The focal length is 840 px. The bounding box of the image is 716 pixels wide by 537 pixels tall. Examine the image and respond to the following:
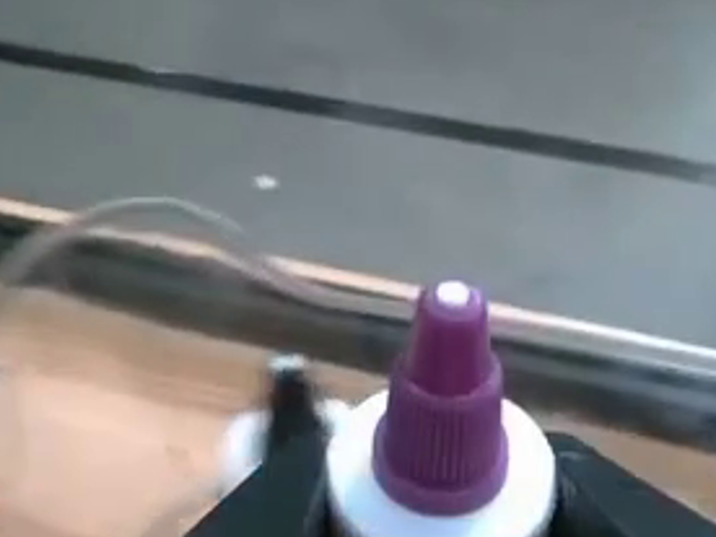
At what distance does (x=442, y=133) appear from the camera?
1906 millimetres

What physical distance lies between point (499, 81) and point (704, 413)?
1.862 m

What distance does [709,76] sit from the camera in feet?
6.756

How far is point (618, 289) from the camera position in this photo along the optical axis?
156.3 centimetres

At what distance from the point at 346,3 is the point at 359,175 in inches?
28.74

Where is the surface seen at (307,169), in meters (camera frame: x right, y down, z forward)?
(-0.108, -0.208, 1.821)

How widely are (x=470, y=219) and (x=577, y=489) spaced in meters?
1.640

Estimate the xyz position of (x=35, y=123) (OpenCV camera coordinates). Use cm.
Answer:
(-74.0, -33.0, 194.8)

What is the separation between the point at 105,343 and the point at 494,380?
0.247m

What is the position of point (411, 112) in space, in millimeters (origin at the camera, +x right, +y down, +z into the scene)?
(122, -355, 1961)

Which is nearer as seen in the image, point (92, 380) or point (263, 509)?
point (263, 509)

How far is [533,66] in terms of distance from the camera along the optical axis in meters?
2.096

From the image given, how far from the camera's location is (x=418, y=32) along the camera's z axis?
220.9cm

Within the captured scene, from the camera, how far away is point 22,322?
1.037ft

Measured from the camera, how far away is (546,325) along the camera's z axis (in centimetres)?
29.1

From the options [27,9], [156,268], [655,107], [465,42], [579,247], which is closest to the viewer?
[156,268]

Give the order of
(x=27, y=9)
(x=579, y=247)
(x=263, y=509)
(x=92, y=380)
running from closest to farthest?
(x=263, y=509)
(x=92, y=380)
(x=579, y=247)
(x=27, y=9)

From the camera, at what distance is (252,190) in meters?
1.774

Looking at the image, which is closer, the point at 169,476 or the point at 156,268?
the point at 169,476

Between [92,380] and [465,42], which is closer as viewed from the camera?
[92,380]

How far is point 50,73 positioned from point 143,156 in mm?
439

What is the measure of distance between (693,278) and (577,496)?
5.308ft

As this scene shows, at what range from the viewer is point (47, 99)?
2.015 metres
